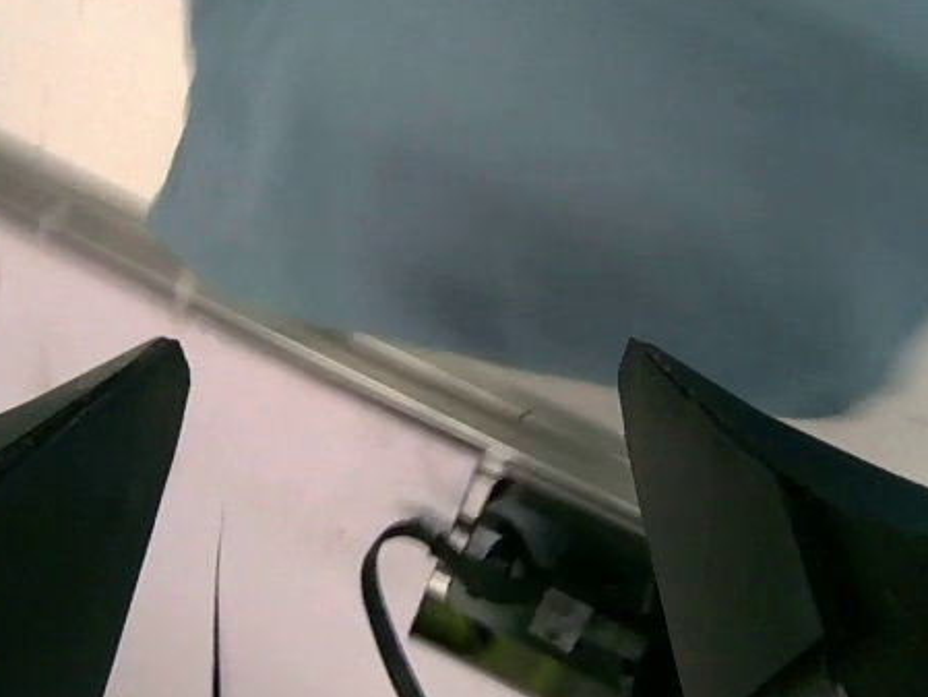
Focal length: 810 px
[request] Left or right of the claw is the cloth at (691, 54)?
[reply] right
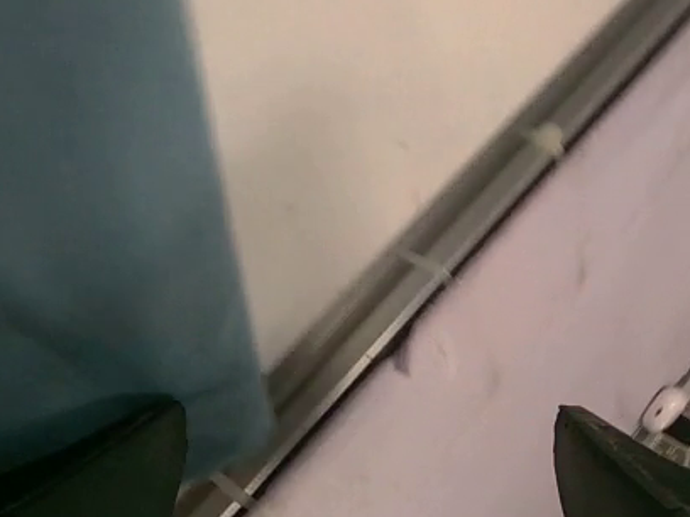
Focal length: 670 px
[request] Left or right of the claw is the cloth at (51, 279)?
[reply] left
